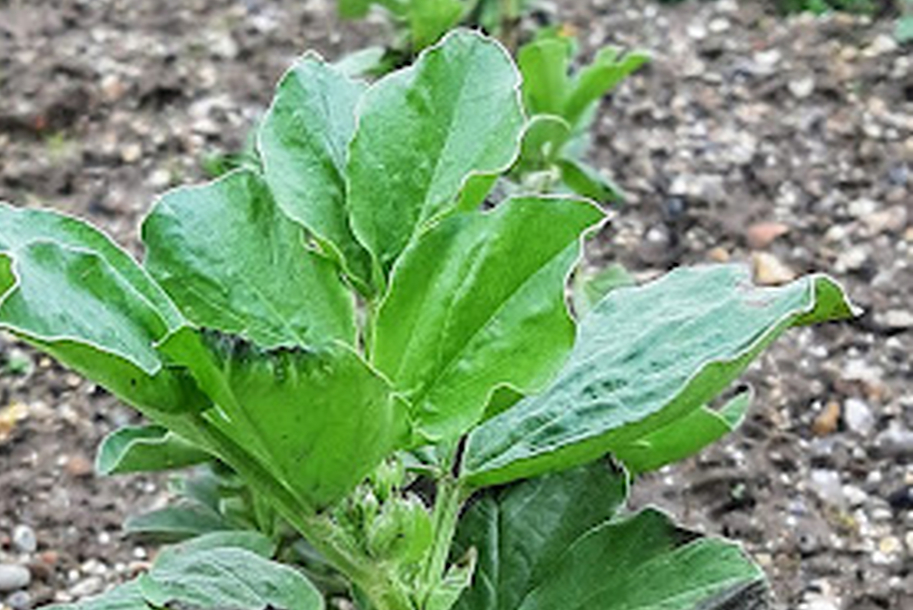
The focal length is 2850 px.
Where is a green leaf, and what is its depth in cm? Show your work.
Location: (644, 367)
Opposite edges: (466, 469), (819, 275)
Apparent size = √((819 - 466)² + (469 - 275)²) = 403 px
Physical size ≈ 6.6 cm
Distance = focal length × physical size / apparent size = 2850 × 6.6 / 403 = 46.7 cm
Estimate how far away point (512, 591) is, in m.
0.52
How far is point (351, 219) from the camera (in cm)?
48.0
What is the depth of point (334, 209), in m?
0.49
